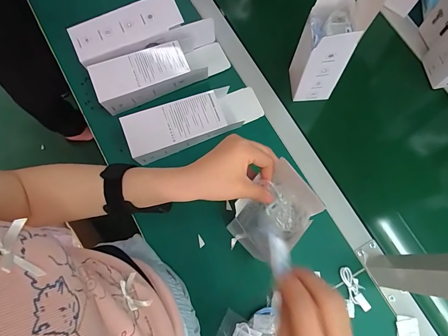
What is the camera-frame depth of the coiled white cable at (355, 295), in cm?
51.0
